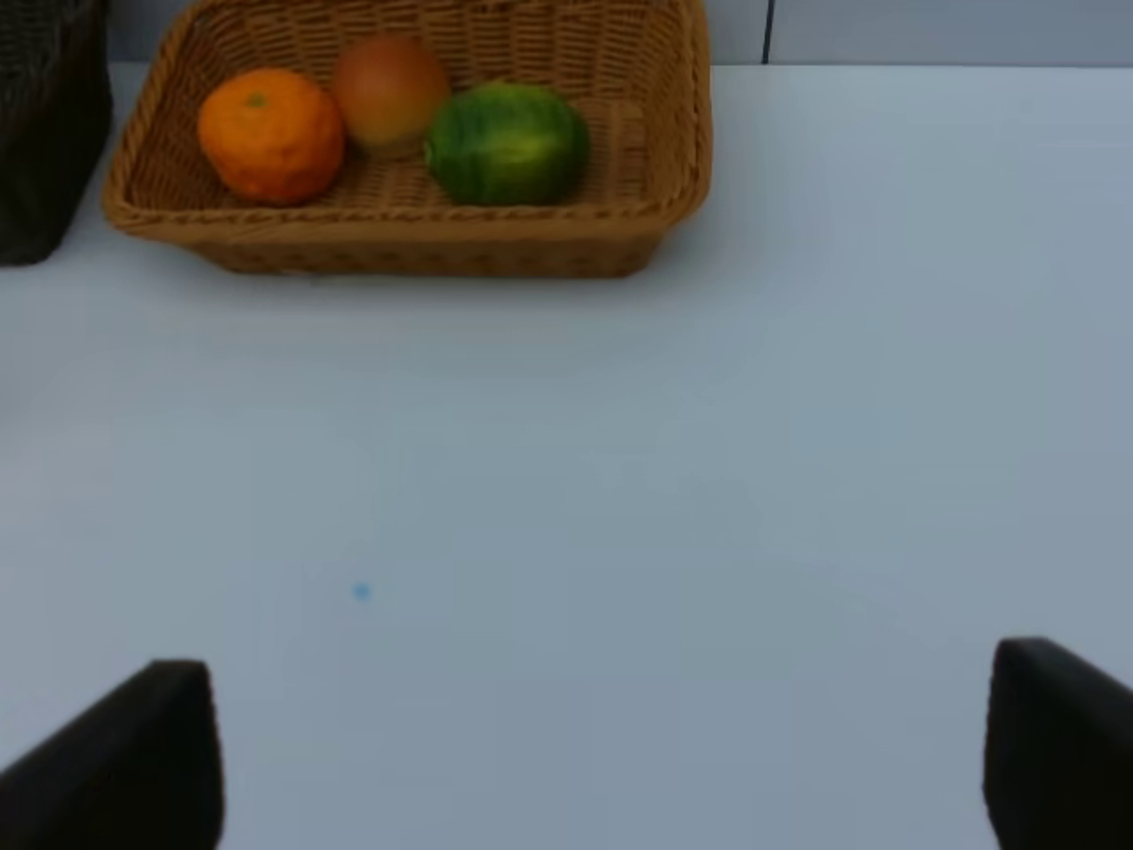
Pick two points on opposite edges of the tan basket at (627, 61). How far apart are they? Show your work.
Physical size ≈ 29.2 cm
Edge pixels: (123, 138), (710, 138)
Apparent size = 710 − 123 = 587 px
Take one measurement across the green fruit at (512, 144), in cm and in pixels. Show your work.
Physical size ≈ 8.3 cm
Edge pixels: (425, 144), (588, 144)
Apparent size = 588 − 425 = 163 px
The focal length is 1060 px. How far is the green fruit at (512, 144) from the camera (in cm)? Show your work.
Depth = focal length × physical size ÷ apparent size = 1060 × 8.3 ÷ 163 = 54.0 cm
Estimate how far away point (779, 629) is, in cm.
43.0
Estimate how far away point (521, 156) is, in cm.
52.8
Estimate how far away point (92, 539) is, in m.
0.477
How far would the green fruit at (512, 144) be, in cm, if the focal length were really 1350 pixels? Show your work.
Depth = focal length × physical size ÷ apparent size = 1350 × 8.3 ÷ 163 = 68.7 cm
